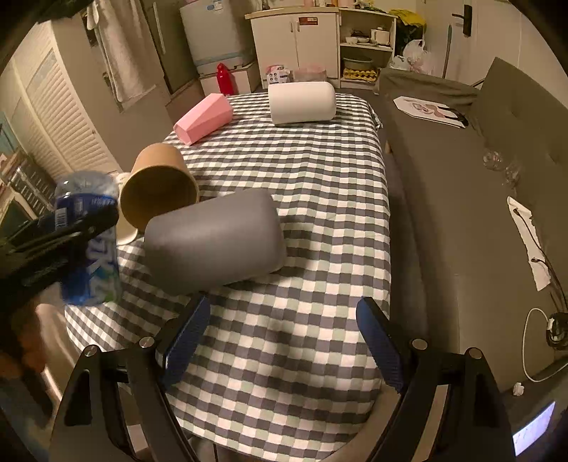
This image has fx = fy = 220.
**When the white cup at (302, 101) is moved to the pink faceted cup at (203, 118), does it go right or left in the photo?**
left

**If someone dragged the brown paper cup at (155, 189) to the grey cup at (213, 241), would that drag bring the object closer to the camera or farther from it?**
closer

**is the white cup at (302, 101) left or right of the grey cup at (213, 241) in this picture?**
right

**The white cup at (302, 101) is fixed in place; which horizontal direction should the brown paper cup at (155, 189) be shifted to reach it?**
right

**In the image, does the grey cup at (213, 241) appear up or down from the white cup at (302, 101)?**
down

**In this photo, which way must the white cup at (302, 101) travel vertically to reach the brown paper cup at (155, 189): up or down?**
down

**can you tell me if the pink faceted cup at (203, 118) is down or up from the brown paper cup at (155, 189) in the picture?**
up

